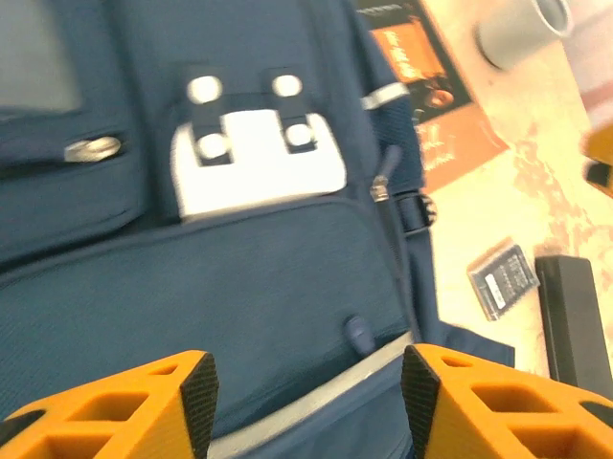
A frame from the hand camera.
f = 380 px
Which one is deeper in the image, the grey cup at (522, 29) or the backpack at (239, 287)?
grey cup
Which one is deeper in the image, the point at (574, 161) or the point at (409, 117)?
point at (574, 161)
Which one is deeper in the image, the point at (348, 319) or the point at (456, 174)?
point at (456, 174)
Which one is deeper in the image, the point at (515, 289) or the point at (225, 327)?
point at (515, 289)
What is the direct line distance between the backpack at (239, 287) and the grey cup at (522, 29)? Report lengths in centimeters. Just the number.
44.1
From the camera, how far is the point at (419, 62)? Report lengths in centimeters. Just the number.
37.6
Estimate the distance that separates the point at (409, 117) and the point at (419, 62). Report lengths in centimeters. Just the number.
12.0
